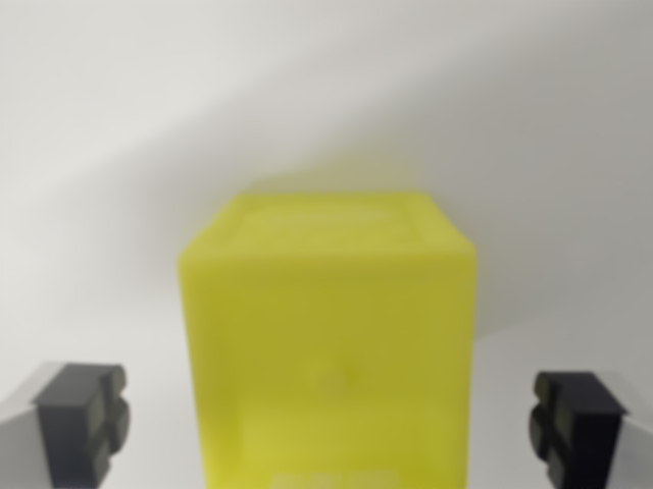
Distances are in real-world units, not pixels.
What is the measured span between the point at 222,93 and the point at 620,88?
0.10 metres

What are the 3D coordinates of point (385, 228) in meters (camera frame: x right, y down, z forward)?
(0.011, -0.004, 0.107)

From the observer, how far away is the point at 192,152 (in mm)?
134

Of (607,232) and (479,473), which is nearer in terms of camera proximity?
(607,232)

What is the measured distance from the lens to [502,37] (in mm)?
126

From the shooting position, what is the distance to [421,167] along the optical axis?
13.5cm

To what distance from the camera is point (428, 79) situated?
5.08 inches

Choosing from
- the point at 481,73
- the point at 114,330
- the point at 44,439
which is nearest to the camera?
the point at 44,439

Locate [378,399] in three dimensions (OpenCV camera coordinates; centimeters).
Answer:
(0.8, 2.9, 9.7)

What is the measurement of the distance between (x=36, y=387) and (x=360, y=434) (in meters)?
0.06

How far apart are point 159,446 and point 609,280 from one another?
0.463ft

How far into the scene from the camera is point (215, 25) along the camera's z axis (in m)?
0.12

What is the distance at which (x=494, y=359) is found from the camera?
5.97 inches

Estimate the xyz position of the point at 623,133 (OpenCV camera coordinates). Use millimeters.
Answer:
(74, -29, 133)

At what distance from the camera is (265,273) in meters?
0.09

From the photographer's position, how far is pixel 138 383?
154mm

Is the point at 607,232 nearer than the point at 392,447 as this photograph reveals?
No

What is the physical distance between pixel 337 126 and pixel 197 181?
0.130 ft

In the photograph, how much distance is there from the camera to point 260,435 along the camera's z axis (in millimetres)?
100

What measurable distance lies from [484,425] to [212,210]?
0.10 meters

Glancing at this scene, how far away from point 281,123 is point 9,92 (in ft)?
0.22

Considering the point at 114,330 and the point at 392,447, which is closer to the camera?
the point at 392,447

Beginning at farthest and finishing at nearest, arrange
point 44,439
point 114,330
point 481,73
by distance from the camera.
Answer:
point 114,330
point 481,73
point 44,439
